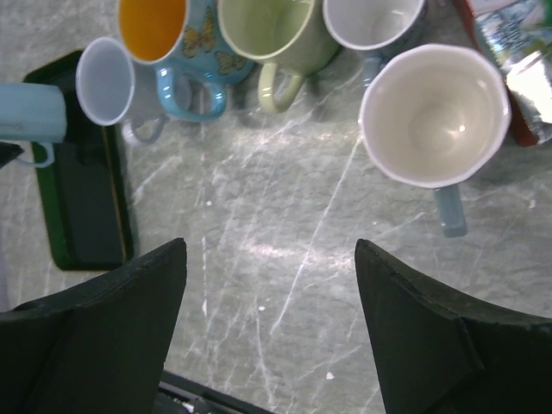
If a text caption were centered exactly between the butterfly mug at (x=186, y=29) and the green mug at (x=282, y=34), on which side of the caption would the butterfly mug at (x=186, y=29) be: left or right? left
Suppose the green mug at (x=282, y=34) is pushed on its left side, camera view. Does it slide toward the white mug at (x=435, y=116)? yes
Reading the photo row by row from the bottom, which of the white mug at (x=435, y=116) or the butterfly mug at (x=186, y=29) would you reach first? the white mug
If the photo were cut vertically halfway between the white mug at (x=435, y=116) and the butterfly mug at (x=186, y=29), would the butterfly mug at (x=186, y=29) be on the right or left piece? left
